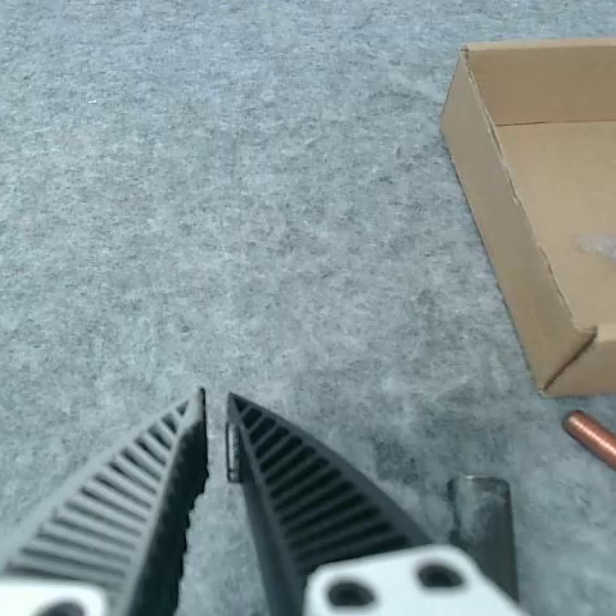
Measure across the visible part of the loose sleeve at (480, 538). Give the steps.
Actual span ≈ 1.9 cm
Edge pixels: (447, 541), (513, 536)
Span in pixels = √((513 - 447)² + (541 - 536)²) = 66 px
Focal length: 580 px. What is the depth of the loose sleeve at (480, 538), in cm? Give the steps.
Depth = focal length · actual span / span in pixels = 580 · 1.9 / 66 = 16.7 cm
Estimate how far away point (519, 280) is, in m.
0.209
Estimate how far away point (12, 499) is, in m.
0.183
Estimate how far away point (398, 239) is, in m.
0.230
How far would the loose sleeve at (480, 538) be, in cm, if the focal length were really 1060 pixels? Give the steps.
Depth = focal length · actual span / span in pixels = 1060 · 1.9 / 66 = 30.5 cm
